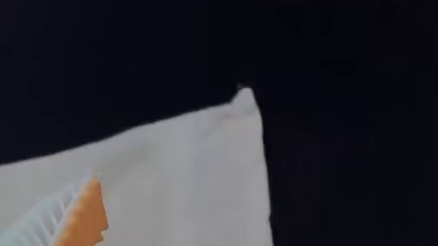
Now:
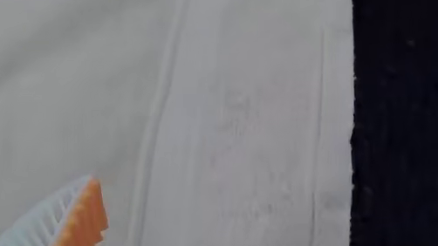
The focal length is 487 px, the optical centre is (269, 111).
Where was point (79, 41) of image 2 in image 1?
[113, 185]
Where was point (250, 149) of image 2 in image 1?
[218, 231]
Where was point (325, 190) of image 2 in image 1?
[258, 245]
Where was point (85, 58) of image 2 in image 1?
[119, 195]
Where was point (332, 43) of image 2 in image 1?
[254, 170]
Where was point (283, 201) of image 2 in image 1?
out of view
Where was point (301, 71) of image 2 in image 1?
[239, 188]
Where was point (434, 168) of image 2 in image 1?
[313, 226]
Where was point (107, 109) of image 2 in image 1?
[138, 222]
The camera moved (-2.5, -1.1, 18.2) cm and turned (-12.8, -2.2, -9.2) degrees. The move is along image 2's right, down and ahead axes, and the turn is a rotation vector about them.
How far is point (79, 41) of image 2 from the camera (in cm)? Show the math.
In image 1: (113, 185)
Lens distortion: too large to triangulate
Depth ≈ 23.7 cm
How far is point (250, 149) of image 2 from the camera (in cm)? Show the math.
In image 1: (218, 231)
Lens distortion: too large to triangulate
Depth ≈ 19.5 cm
